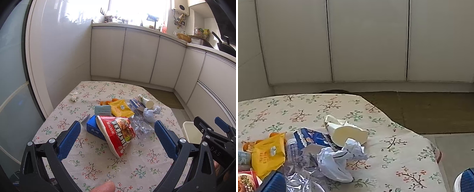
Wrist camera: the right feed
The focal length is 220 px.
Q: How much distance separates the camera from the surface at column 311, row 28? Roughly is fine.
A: 42 inches.
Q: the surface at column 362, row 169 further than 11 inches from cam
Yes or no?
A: Yes.
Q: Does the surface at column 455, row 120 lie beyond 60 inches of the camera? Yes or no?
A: No.
